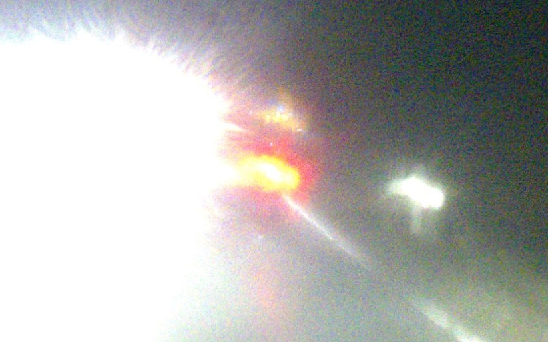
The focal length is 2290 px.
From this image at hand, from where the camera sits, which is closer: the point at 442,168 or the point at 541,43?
the point at 442,168

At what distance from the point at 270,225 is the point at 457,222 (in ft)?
8.84

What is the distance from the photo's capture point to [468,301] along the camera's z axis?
17.8 metres

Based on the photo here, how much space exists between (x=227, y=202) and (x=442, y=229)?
9.98ft

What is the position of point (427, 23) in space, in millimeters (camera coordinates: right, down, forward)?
(4593, -4396, 68408)

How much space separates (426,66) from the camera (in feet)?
224

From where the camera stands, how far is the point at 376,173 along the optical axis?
89.1ft

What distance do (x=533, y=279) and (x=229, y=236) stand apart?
36.0ft

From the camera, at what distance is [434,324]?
17386mm

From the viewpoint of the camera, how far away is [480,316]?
16.8 m

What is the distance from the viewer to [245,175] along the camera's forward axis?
28585 mm

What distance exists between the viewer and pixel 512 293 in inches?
636

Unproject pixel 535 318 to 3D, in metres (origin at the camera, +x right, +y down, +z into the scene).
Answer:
(1.71, 0.96, 14.98)

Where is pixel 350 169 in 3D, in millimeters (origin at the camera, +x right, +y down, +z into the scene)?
(957, -26, 28639)

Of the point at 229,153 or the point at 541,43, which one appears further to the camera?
the point at 541,43

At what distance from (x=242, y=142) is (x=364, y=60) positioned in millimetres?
40055

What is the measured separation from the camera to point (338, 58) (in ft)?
225

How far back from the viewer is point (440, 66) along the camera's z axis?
68622mm

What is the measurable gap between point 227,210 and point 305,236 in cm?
103

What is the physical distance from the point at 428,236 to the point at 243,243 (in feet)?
10.1
